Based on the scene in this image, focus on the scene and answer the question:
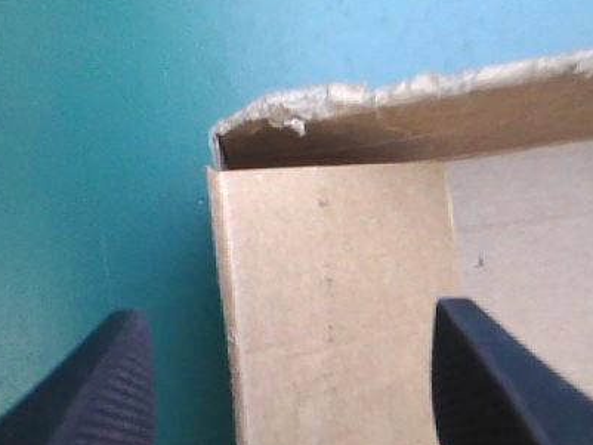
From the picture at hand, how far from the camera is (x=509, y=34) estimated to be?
0.985ft

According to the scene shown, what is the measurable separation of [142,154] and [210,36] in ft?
0.19

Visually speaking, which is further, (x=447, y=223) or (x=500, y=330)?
(x=447, y=223)

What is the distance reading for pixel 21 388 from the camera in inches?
11.92

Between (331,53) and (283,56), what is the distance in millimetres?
20

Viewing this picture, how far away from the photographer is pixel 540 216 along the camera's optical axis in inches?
11.65

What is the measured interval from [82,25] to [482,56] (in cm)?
16.6

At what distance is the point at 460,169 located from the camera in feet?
0.97

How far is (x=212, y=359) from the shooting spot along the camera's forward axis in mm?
301

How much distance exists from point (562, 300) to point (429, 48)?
0.11 m

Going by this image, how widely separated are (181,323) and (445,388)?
0.20 meters

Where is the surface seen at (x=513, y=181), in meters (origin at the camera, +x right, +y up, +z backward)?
(0.087, 0.017, -0.296)

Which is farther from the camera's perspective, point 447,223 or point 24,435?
point 447,223

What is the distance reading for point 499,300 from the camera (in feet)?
0.97

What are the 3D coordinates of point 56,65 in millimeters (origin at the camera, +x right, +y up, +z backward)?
(-99, 65, -297)

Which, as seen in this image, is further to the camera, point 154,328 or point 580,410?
point 154,328

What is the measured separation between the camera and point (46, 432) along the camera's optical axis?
0.08 metres

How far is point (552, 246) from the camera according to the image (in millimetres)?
296

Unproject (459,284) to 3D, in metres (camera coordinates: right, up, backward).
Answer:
(0.064, -0.024, -0.293)

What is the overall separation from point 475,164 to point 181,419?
0.515ft

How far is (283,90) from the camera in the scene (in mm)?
296
